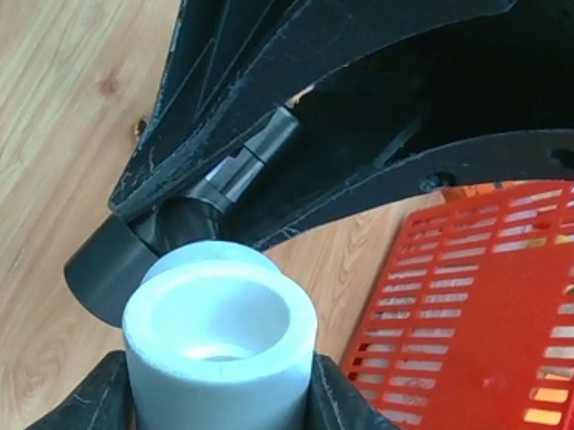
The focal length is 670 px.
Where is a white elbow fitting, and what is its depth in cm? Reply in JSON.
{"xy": [220, 320], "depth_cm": 12.5}
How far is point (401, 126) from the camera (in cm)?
16.6
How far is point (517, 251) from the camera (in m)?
0.504
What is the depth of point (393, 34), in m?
0.128
